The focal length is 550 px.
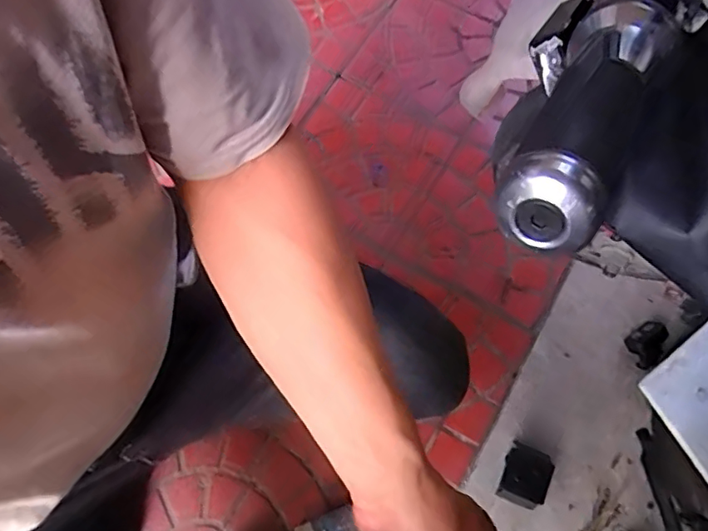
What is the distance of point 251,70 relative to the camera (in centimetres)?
32.0

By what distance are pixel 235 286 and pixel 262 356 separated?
5.2cm

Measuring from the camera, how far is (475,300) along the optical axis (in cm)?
82.2

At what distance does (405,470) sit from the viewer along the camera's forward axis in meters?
0.35

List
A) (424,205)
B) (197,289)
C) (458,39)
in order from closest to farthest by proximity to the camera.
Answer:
(197,289), (424,205), (458,39)

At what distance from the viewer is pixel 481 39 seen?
101.5 cm

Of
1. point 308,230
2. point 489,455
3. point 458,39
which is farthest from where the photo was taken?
point 458,39

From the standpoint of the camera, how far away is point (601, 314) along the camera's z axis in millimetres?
819

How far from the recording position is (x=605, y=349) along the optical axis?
79.5 cm

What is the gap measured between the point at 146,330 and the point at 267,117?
0.18m

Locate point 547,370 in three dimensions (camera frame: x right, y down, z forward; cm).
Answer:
(28.2, 15.3, 78.2)

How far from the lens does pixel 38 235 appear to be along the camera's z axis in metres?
0.28

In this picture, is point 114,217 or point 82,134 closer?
point 82,134

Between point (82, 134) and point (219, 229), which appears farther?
point (219, 229)

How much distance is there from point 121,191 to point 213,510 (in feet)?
1.89

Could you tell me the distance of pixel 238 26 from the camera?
30.5 centimetres

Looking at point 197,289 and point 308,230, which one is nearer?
point 308,230

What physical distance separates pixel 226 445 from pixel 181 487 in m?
0.08

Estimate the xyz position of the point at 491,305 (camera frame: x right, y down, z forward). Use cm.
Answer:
(20.6, 6.1, 81.2)

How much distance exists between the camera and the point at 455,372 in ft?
1.94

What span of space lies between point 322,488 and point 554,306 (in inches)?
16.59

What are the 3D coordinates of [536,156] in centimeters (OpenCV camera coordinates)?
(5.3, -3.2, 15.8)

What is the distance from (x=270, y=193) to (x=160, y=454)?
0.873 feet
